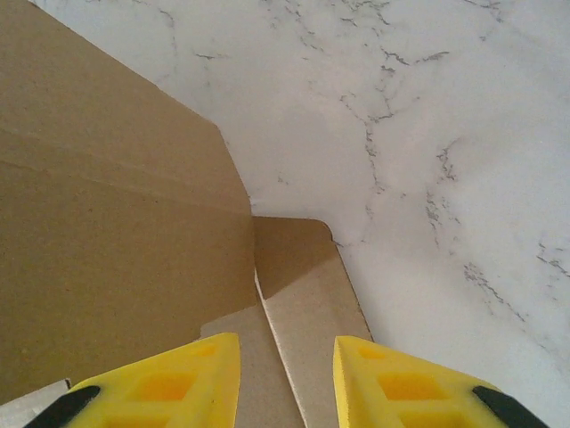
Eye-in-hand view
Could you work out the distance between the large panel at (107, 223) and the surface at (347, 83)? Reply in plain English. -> That's roughly 13.1 centimeters.
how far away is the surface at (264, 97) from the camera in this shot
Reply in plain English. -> 18.9 centimeters or so.
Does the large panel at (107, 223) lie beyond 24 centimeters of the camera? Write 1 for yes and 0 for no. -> 0
